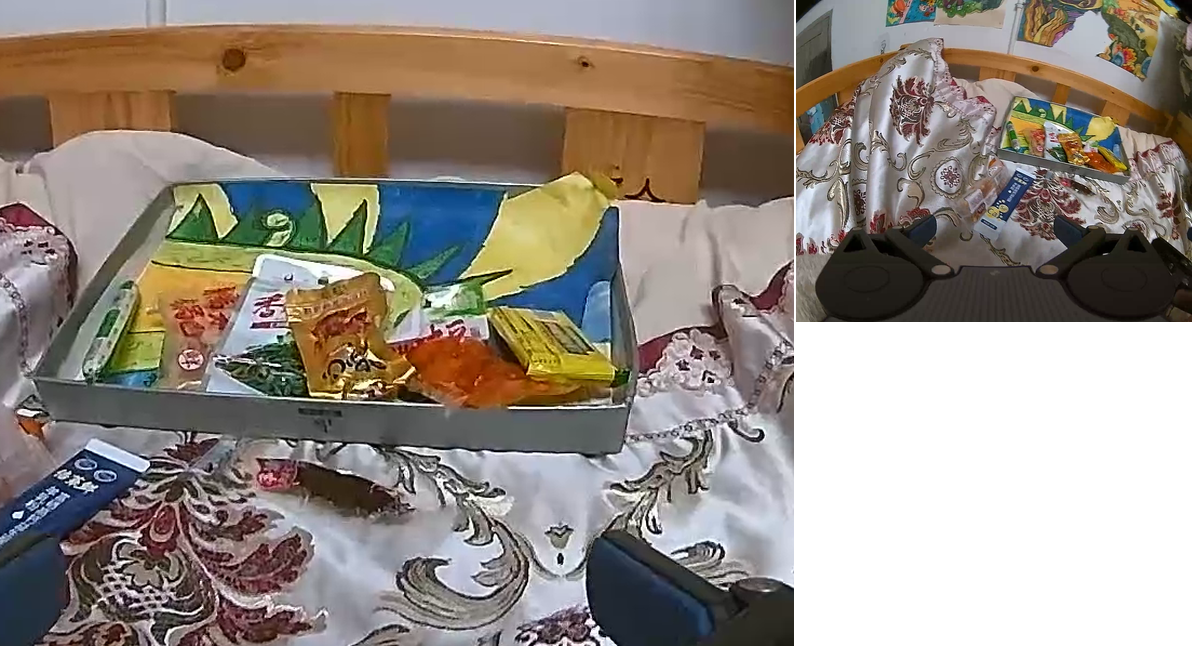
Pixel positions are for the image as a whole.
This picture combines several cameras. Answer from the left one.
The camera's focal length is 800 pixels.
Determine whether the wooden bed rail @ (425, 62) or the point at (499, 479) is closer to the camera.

the point at (499, 479)

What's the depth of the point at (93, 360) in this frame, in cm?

51.1 centimetres

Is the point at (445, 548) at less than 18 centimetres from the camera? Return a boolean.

false

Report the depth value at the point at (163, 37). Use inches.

24.7 inches

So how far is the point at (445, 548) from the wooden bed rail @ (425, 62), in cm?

39.8 centimetres

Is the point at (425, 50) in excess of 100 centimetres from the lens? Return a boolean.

false

